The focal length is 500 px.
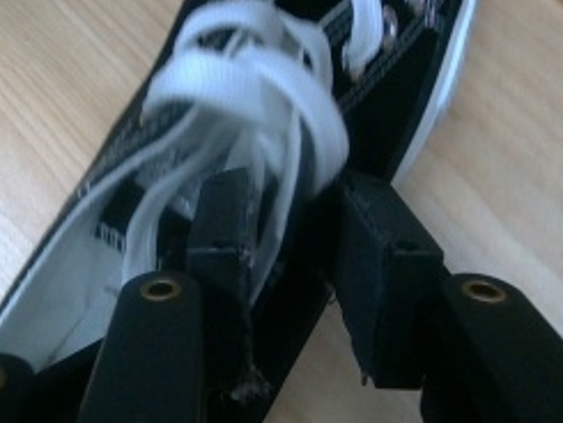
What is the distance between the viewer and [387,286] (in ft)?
0.255

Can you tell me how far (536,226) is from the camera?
176 millimetres

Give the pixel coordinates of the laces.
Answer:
(251, 63)

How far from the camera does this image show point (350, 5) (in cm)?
13.3

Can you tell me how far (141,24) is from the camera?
0.182 m

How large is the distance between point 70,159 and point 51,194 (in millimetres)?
14

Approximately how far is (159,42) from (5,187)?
0.248 feet

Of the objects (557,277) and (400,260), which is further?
(557,277)

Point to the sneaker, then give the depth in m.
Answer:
[352, 19], 0.133 m

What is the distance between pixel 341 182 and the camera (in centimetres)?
10.2

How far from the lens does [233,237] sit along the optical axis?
0.256 ft

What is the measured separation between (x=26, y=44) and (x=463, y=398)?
18.3 cm

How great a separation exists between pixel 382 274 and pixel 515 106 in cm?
13.6

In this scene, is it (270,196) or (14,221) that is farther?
(14,221)

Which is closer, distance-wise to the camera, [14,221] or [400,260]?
[400,260]

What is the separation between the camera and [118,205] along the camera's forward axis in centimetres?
10.6

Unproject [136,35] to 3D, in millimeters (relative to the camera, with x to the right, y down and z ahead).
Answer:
(-54, -66, 181)

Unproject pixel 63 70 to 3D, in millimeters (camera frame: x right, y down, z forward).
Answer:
(-80, -52, 176)

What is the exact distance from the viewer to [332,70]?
0.433 ft
